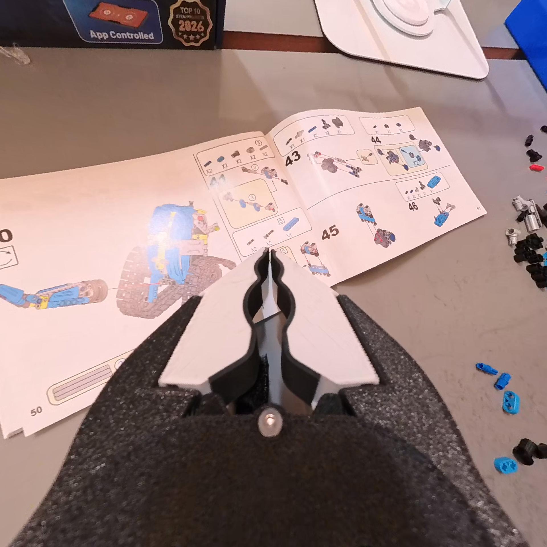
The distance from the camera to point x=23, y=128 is 14 centimeters.
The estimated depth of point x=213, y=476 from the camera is 4 centimeters.
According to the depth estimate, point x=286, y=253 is 16 centimeters from the camera.
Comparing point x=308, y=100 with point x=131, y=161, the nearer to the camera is point x=131, y=161.
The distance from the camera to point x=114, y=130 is 15 centimeters.
